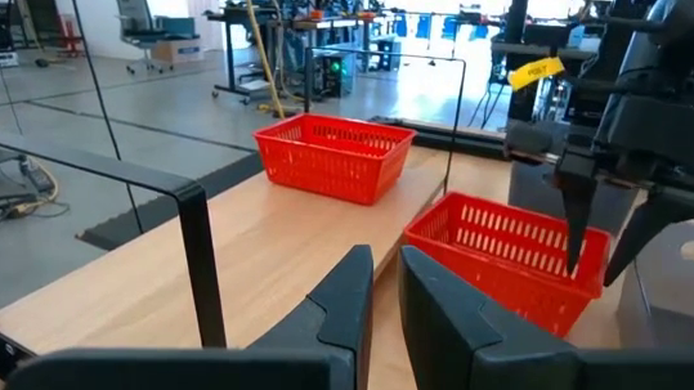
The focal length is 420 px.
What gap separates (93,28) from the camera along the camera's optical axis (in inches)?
222.89

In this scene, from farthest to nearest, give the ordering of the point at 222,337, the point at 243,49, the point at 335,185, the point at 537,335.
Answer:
the point at 243,49 → the point at 335,185 → the point at 222,337 → the point at 537,335

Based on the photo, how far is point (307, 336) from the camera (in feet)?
0.203

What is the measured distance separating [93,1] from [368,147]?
6.527 metres

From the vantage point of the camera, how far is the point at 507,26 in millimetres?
1164

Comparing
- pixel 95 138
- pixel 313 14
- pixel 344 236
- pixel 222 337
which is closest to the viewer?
pixel 222 337

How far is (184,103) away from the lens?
4.747 metres

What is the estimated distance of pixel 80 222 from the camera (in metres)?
2.330

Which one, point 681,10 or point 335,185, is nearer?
point 681,10

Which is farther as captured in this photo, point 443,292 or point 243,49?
point 243,49

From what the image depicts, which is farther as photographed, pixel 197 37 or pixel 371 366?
pixel 197 37

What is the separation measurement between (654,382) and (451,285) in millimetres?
49

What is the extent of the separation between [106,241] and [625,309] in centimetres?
234.7

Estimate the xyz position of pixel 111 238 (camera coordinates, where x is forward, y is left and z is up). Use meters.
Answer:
(2.169, 1.241, -0.231)

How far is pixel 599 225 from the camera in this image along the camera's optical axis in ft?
1.559

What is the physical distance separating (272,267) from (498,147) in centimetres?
53.8

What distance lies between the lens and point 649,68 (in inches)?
11.28

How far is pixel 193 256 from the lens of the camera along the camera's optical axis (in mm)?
137

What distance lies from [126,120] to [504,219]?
4.417m

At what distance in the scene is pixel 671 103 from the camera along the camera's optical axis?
10.52 inches

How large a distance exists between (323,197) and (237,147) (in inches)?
127.12

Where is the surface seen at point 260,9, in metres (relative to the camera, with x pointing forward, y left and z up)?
(4.476, 0.934, 1.999)

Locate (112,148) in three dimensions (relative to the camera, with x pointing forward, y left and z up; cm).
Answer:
(331.7, 188.5, 37.1)
